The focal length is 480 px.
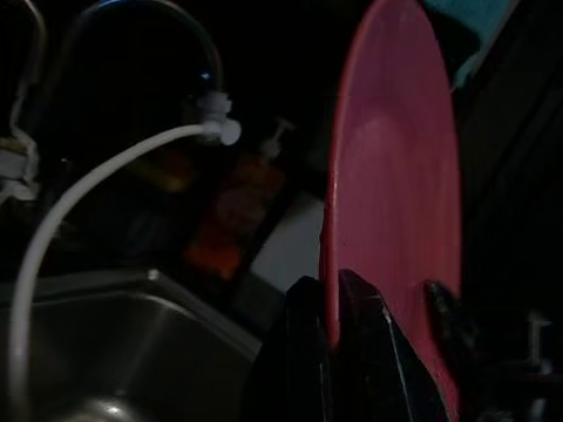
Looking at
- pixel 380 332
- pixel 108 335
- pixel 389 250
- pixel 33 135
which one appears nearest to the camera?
pixel 380 332

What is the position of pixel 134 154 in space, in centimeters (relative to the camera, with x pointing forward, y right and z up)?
(36.3, -11.1, 4.3)

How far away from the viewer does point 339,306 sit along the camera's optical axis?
0.086 meters

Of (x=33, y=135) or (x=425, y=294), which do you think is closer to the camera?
(x=425, y=294)

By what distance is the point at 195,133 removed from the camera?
0.431m

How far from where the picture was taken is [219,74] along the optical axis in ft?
1.498

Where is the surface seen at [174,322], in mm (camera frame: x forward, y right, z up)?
(597, -134, -141)

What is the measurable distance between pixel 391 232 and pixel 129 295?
0.467 m

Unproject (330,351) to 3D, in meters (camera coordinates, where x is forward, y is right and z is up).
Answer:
(0.079, 0.008, -0.023)

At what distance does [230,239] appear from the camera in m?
0.687

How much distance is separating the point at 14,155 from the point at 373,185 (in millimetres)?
324

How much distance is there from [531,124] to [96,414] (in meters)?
0.761

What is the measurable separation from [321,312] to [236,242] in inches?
23.86

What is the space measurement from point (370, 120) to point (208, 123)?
1.012 feet

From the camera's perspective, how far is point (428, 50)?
0.183m

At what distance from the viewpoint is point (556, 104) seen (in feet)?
2.456

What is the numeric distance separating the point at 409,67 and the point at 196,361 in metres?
0.505

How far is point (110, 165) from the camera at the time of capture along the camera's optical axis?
338mm

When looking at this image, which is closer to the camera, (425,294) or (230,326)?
(425,294)

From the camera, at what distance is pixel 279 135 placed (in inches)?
26.78

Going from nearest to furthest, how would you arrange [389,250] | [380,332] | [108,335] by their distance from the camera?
[380,332]
[389,250]
[108,335]

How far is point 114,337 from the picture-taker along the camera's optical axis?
1.906ft

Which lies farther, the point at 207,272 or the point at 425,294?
the point at 207,272
